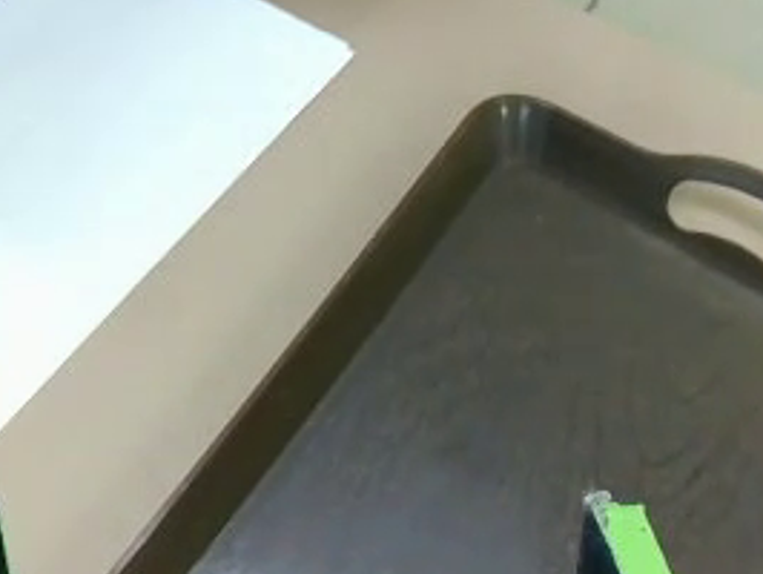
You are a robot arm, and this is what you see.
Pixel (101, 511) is 0 millimeters above the tabletop.
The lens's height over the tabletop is 438 millimeters.
